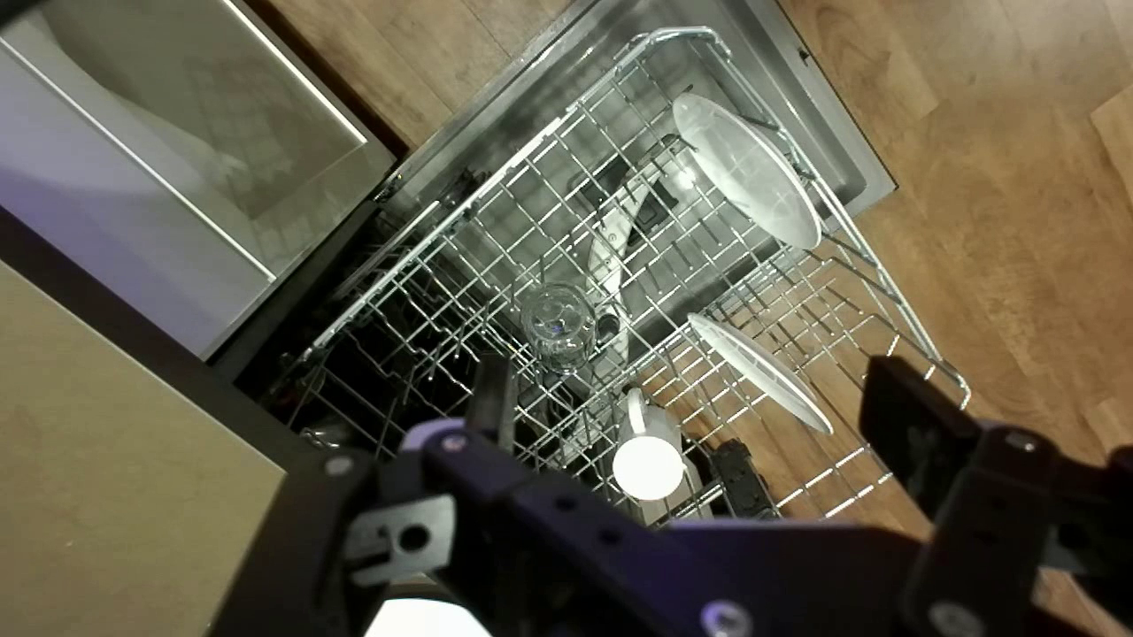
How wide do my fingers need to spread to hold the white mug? Just about 7.4 centimeters.
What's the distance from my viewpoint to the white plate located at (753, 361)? Its depth is about 71.4 centimeters.
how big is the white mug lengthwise Around 11.8 centimeters long.
